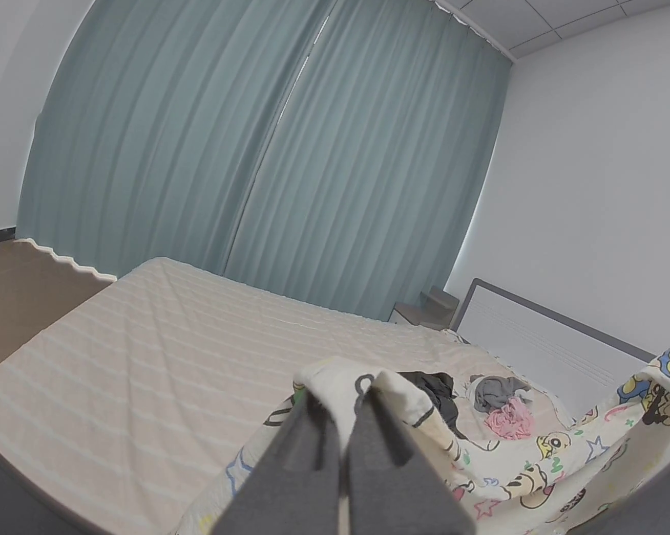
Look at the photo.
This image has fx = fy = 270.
Q1. Tell me the distance from the viewpoint to the surface at (x=469, y=227).
A1. Relative to the camera, the surface at (x=469, y=227) sits at a depth of 2.02 m.

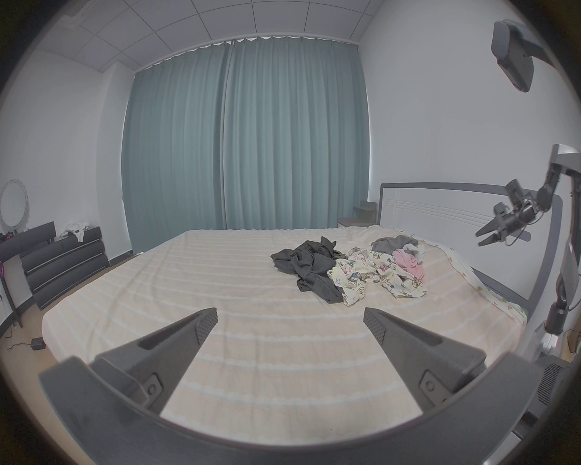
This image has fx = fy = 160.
Q2. Tell me the distance from the viewpoint to the surface at (x=221, y=351).
A2. Relative to the camera, the surface at (x=221, y=351) sits at a depth of 0.30 m.

